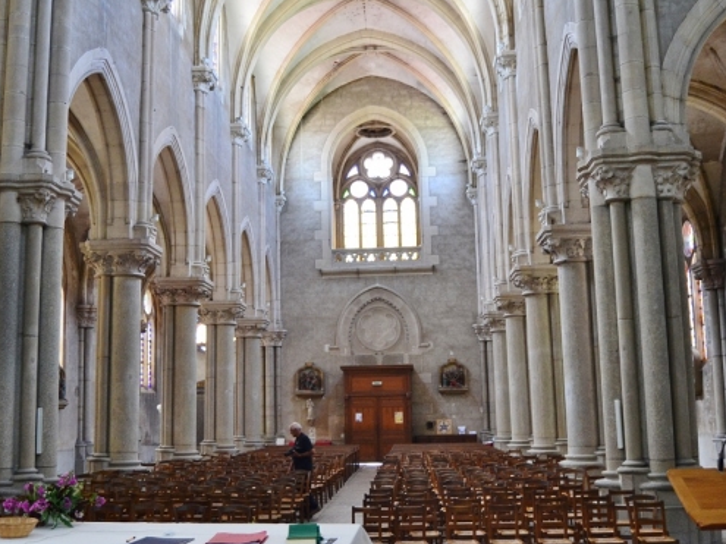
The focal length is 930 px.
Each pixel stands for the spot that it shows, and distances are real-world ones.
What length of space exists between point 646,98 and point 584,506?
6.01 metres

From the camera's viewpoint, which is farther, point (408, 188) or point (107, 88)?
point (408, 188)

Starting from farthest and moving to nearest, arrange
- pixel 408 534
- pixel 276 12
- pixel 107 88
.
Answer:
1. pixel 276 12
2. pixel 107 88
3. pixel 408 534

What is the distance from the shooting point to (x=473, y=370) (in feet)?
129

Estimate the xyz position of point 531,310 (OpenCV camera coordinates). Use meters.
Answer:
(4.21, 0.95, 23.39)

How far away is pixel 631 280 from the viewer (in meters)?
13.3

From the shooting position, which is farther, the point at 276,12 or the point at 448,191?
the point at 448,191

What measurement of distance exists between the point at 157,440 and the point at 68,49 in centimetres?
2535

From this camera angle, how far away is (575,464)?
17.7 m

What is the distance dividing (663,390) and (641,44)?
4.94 meters

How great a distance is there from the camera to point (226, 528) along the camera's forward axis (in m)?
7.01

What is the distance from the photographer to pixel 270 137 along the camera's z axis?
126 ft

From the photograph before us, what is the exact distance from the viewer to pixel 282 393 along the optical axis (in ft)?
130

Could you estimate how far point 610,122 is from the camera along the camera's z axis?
13.5 metres

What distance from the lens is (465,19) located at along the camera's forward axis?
102ft

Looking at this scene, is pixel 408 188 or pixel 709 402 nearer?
pixel 709 402

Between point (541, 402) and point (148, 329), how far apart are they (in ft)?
64.7

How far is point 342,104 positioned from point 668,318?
30542 millimetres

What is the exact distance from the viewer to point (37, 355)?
14.0 metres

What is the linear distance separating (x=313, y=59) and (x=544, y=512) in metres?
29.1

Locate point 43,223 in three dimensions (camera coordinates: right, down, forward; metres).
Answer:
(-4.95, -0.75, 14.19)

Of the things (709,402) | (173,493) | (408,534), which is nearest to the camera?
(408,534)

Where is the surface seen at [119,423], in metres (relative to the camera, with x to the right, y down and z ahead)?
(-5.04, 3.13, 19.04)
